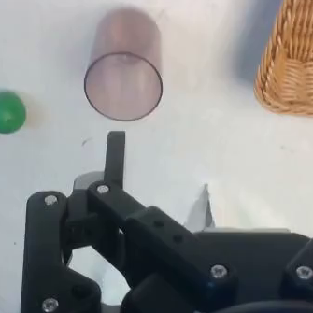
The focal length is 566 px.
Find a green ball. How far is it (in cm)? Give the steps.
Position in the image: (5, 111)
Opposite edges: (4, 90), (4, 133)
Apparent size = 133 - 90 = 43 px
Physical size: about 4.7 cm
Distance = focal length * physical size / apparent size = 566 * 4.7 / 43 = 61.9 cm
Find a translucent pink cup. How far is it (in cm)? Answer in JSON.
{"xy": [122, 65], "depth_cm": 47.9}
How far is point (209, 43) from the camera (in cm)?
56.6
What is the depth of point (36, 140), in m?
0.665
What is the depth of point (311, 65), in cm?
56.2
